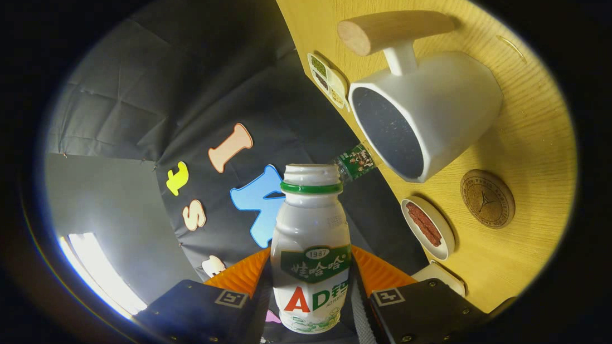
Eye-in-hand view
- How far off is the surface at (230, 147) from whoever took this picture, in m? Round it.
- 0.90 meters
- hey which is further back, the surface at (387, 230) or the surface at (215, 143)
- the surface at (215, 143)
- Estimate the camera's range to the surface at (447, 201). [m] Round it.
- 0.25 meters
